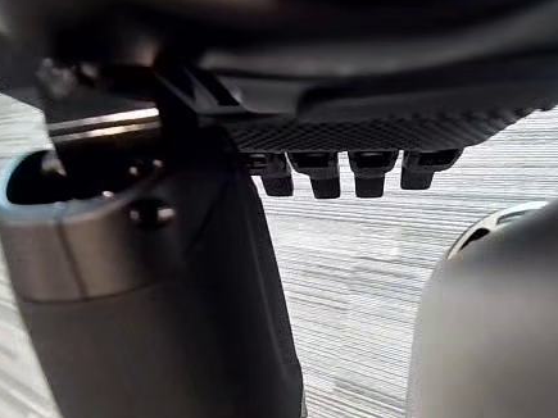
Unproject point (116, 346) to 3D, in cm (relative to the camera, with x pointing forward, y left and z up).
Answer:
(4.5, 1.8, -1.6)

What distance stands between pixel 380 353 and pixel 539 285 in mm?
491

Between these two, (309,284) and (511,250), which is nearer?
(511,250)

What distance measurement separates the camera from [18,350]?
1153mm

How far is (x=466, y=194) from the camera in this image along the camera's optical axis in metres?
0.56

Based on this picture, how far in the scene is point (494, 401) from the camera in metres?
0.11

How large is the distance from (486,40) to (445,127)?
0.03 m

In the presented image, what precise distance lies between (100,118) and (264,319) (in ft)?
0.11

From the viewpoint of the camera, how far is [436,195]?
587 mm

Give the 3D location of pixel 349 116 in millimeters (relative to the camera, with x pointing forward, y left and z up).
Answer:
(58, -11, 14)

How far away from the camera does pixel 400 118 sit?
0.06 m

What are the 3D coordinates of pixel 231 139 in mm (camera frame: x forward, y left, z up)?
(62, 7, 11)

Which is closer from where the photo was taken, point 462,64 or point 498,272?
point 462,64

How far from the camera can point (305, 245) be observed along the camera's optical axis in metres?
0.70

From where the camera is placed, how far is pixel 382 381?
0.56 metres

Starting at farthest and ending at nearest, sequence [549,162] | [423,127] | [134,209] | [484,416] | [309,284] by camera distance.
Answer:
[309,284]
[549,162]
[484,416]
[423,127]
[134,209]

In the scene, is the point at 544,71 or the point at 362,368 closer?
the point at 544,71

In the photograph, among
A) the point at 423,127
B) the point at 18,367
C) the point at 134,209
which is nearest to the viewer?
the point at 134,209

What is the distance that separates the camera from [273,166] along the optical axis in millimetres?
100

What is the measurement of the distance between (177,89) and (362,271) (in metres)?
0.61

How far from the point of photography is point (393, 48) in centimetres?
4.4

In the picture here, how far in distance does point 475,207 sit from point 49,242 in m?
0.59

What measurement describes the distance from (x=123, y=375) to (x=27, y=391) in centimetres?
131.5
